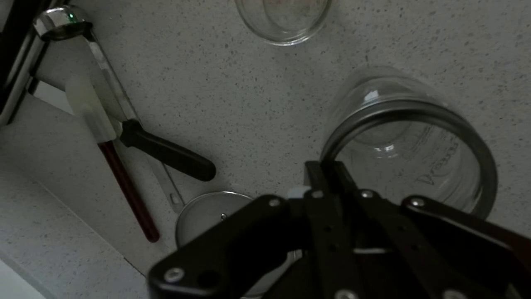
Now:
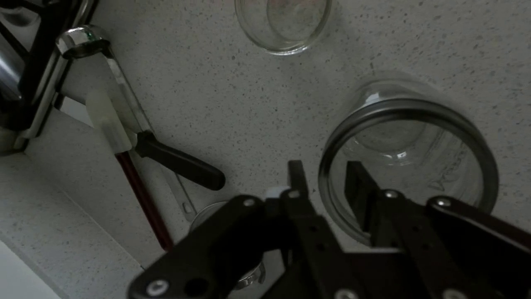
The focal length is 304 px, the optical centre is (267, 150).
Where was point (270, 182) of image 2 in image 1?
[261, 173]
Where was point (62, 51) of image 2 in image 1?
[40, 33]
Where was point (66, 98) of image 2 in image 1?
[41, 82]
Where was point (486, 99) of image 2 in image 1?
[474, 94]
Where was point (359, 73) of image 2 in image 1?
[354, 66]
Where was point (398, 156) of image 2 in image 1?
[386, 149]
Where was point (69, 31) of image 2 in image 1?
[47, 12]
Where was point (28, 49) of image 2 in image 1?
[1, 29]
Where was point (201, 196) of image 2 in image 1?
[190, 187]
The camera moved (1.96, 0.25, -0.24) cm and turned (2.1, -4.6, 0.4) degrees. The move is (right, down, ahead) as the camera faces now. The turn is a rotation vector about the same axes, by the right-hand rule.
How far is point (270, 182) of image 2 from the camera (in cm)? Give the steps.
Match in image 1: (261, 173)
Lens distortion: small
Corrected for the turn = (261, 173) rotated by (-2.1, 4.6, -0.4) degrees = (286, 184)
Parallax in x = 286 - 270 = 16 px
Pixels from centre = 286 - 267 = 19 px
Depth = (focal length * move right - pixels from centre * move ahead) / parallax = (304 * 1.96 - 19 * (-0.24)) / 16 = (595.84 - (-4.56)) / 16 = 600.4 / 16 = 37.5 cm
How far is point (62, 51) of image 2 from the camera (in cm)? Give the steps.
Match in image 1: (40, 33)
Lens distortion: small
Corrected for the turn = (40, 33) rotated by (-2.1, 4.6, -0.4) degrees = (78, 53)
Parallax in x = 78 - 62 = 16 px
Pixels from centre = 78 - 267 = -189 px
Depth = (focal length * move right - pixels from centre * move ahead) / parallax = (304 * 1.96 - (-189) * (-0.24)) / 16 = (595.84 - 45.36) / 16 = 550.48 / 16 = 34.4 cm
